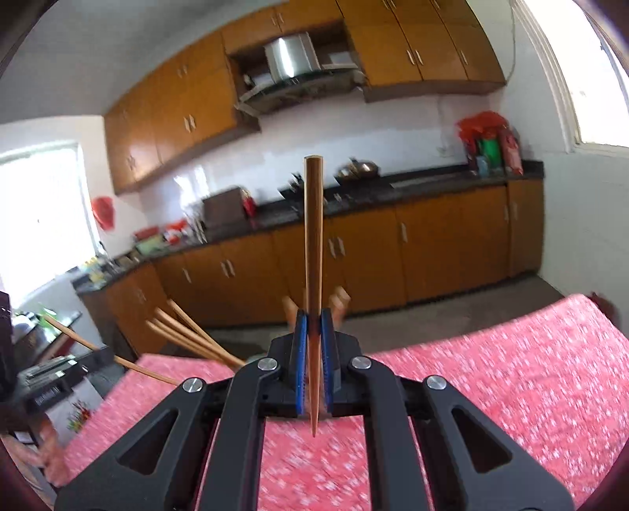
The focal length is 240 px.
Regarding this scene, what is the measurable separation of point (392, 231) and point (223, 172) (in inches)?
60.15

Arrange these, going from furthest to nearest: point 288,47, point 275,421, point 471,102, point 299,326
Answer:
point 471,102 > point 288,47 > point 275,421 > point 299,326

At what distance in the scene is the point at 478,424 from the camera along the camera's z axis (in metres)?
0.04

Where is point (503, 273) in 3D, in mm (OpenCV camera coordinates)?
(1323, 126, 1313)

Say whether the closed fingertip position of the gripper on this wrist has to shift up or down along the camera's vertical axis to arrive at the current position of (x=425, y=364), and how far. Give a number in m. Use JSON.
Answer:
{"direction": "down", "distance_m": 0.158}

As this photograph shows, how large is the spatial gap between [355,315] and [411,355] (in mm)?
1246

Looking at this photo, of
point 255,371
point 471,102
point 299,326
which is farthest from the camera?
point 471,102

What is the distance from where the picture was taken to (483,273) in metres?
1.34

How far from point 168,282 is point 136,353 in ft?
2.19

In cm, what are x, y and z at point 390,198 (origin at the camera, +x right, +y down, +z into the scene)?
(43.3, -32.4, 131.0)

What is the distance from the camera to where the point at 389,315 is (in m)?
1.52

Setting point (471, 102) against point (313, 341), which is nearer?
point (313, 341)

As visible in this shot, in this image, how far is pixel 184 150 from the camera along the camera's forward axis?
1572 millimetres

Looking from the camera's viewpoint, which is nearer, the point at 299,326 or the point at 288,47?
the point at 299,326

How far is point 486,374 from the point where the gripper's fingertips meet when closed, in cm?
36.8

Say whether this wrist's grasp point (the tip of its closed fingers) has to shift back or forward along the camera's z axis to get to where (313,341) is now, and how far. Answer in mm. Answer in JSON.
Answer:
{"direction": "back", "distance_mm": 20}

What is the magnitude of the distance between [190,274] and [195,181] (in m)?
0.94

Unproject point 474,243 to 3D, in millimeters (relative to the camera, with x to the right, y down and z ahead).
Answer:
(1011, -77, 1285)

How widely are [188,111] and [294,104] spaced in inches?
33.36

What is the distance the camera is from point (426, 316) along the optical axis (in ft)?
4.57

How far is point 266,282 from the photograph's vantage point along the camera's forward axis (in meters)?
1.59

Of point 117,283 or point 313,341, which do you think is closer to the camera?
point 313,341

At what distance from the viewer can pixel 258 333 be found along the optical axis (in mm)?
1714

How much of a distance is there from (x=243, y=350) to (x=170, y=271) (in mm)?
875

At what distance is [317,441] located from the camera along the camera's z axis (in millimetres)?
279

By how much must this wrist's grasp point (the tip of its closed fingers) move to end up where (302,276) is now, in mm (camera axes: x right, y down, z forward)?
(-72, 98, 1410)

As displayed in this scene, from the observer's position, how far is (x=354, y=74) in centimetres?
125.7
